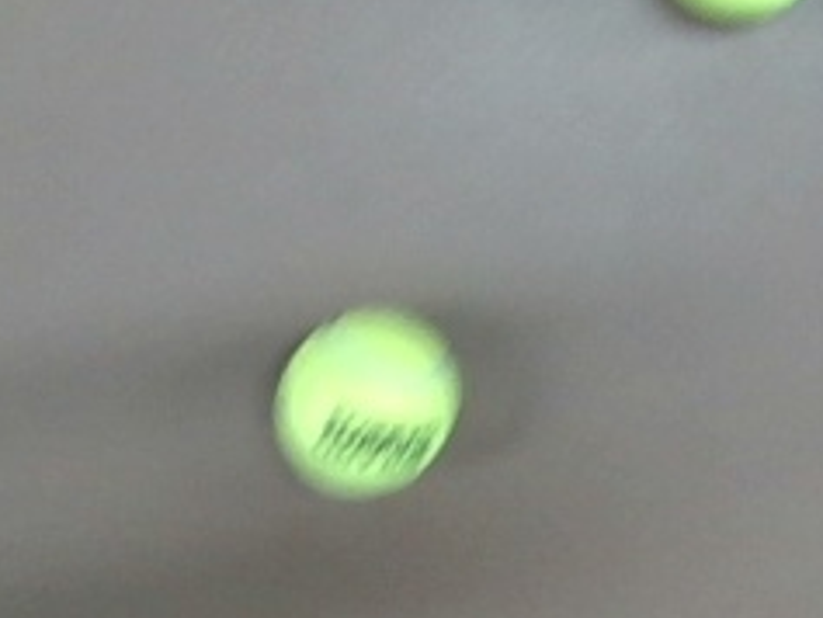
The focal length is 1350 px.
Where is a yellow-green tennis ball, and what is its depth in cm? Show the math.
Pixel: (369, 383)
Opposite edges: (368, 310), (368, 494)
Apparent size = 494 − 310 = 184 px
Real size ≈ 7.1 cm
Distance = focal length × real size / apparent size = 1350 × 7.1 / 184 = 52.1 cm
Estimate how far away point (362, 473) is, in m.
0.52
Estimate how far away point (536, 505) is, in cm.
57.7
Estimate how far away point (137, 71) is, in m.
0.55
